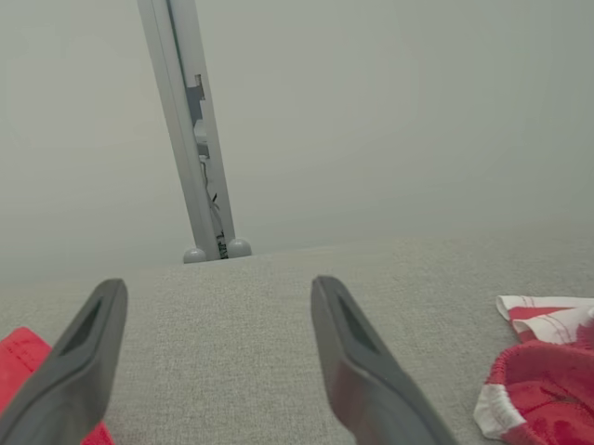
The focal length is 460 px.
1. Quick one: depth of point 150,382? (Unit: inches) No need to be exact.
11 inches
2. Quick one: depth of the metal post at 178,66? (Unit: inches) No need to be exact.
25 inches
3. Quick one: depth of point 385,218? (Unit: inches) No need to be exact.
30 inches
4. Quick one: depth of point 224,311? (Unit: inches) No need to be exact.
14 inches
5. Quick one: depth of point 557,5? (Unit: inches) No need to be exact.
26 inches
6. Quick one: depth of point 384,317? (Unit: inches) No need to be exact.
13 inches
